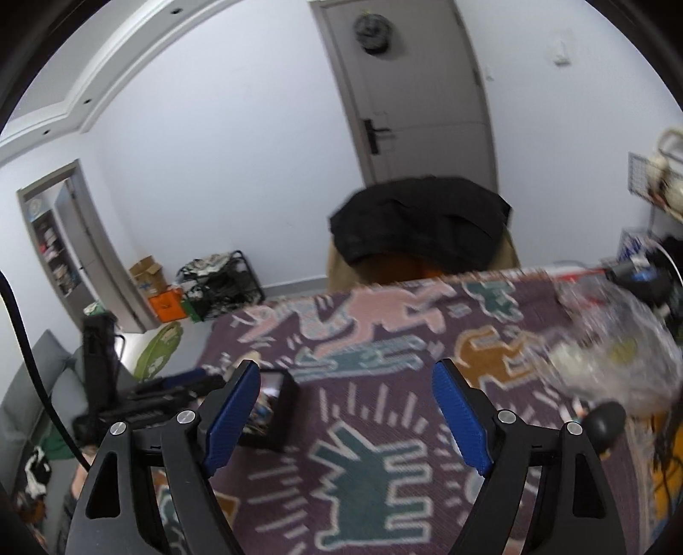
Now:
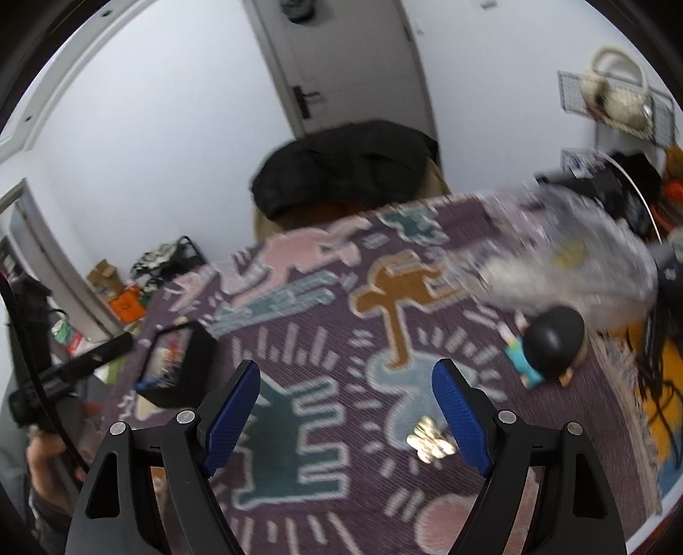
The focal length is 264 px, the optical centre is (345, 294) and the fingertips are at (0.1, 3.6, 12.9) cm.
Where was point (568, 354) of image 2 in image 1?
[610, 439]
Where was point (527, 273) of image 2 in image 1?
[588, 363]
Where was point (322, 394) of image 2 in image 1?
[412, 455]
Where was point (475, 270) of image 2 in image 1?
[545, 353]
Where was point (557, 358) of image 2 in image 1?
[602, 441]
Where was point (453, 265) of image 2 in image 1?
[528, 346]
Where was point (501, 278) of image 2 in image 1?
[566, 365]
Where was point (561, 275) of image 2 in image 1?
[614, 370]
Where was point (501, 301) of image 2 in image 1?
[564, 387]
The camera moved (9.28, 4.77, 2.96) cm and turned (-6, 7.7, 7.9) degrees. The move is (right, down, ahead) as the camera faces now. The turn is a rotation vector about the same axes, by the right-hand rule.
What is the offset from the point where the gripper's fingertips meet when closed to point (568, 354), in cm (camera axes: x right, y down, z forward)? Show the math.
Same point in image 1: (610, 439)
Lens distortion: too large to triangulate
Depth by eye: about 14.5 cm
Right of the camera: about 17.2 cm
Down from the camera: about 4.6 cm
From the fingertips = (right, down, depth) - fingertips = (17.2, 4.6, 14.5) - (0.1, 3.6, 12.9) = (17.1, 1.0, 1.6) cm
Between the fingers? no
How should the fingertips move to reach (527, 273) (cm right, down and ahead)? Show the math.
Same point in image 1: (588, 363)
Lens distortion: too large to triangulate
Depth by eye: about 21.8 cm
Right of the camera: about 18.2 cm
Down from the camera: about -2.1 cm
From the fingertips = (right, down, depth) - fingertips = (18.2, -2.1, 21.8) - (0.1, 3.6, 12.9) = (18.1, -5.7, 8.9) cm
Between the fingers? no
